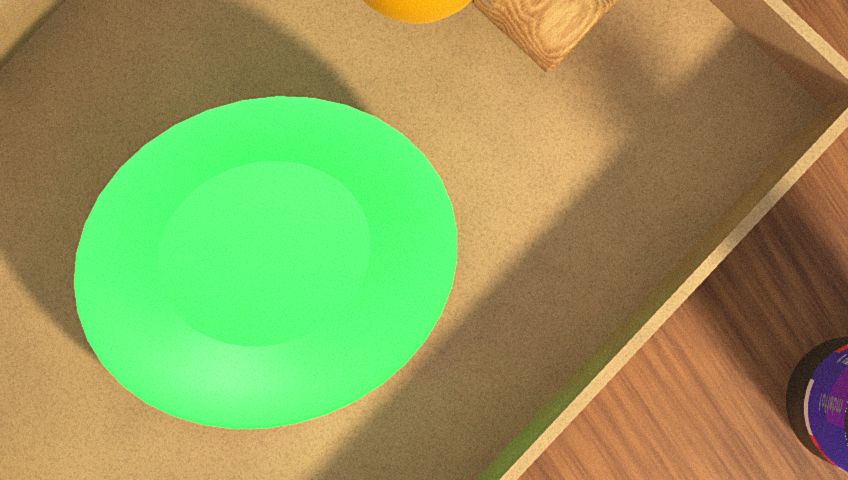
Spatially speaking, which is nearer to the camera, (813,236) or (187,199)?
(187,199)

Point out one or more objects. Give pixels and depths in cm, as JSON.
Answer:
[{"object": "plate", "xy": [265, 262], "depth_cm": 78.2}]

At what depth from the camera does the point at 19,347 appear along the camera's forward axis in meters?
0.817

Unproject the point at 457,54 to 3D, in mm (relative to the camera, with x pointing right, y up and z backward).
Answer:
(15, 86, -819)

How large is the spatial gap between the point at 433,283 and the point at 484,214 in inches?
1.76

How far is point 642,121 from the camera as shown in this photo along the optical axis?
0.818m

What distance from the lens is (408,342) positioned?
0.808 m

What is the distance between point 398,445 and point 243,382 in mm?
77

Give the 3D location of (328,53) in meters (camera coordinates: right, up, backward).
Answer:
(-0.044, 0.086, -0.819)

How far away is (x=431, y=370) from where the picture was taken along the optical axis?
0.817 metres

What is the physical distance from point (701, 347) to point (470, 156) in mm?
139

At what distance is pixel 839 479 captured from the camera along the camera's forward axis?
0.819 metres

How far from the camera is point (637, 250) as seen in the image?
32.19 inches

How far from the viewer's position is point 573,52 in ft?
2.687

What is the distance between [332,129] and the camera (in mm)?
746

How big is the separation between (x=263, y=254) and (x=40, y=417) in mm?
135

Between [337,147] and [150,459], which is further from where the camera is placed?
[150,459]

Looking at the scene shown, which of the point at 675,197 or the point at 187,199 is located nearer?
the point at 187,199
